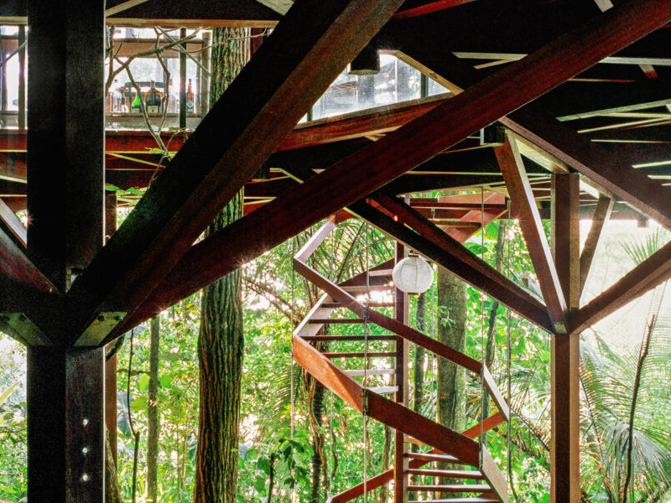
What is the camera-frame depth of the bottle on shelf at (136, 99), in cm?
757.8
